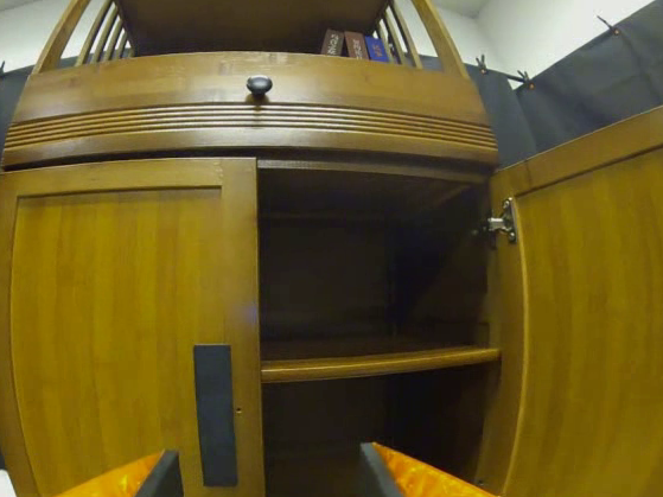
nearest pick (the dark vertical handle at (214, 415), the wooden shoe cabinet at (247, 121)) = the dark vertical handle
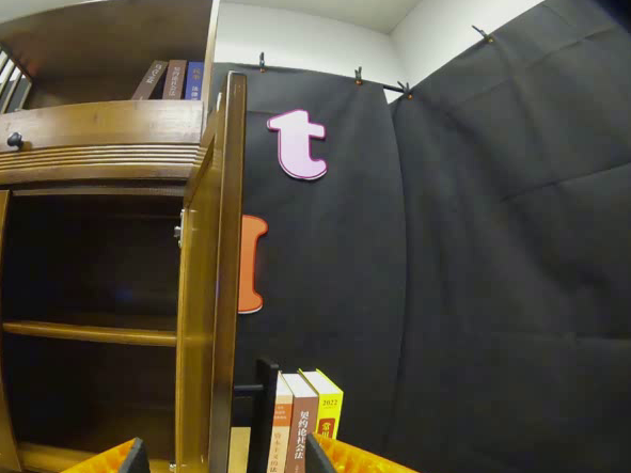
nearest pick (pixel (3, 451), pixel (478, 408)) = pixel (3, 451)
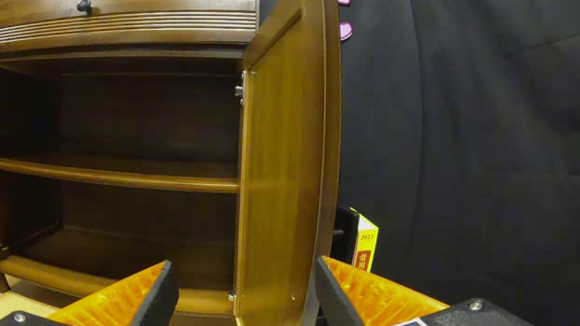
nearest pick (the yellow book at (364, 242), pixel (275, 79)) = pixel (275, 79)
